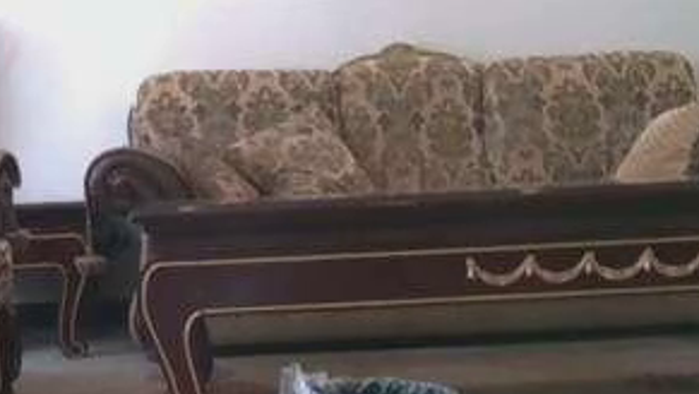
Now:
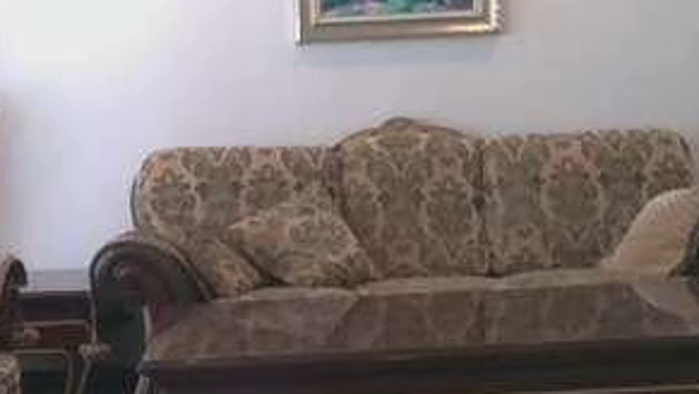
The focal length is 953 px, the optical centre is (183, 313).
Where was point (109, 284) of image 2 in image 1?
[104, 194]
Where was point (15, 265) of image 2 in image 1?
[8, 159]
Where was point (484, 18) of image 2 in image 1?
out of view
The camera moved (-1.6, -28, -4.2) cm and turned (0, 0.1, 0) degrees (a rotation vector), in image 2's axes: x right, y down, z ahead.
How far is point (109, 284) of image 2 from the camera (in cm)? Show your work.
In image 1: (104, 194)
Lens distortion: small
With the camera's turn undone = (104, 194) rotated by (0, -0.1, 0) degrees = (102, 194)
Parallax in y = 194 − 284 = -90 px
Pixels from centre = 194 − 313 = -119 px
Depth = (focal length × move down − pixels from centre × move ahead) / parallax = (953 × (-28) − (-119) × (-4.2)) / (-90) = (-26684 − 499.8) / (-90) = -27183.8 / (-90) = 302.0 cm
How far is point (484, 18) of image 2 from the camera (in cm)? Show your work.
In image 1: out of view, so can't triangulate
Depth by eye ≈ 374.2 cm
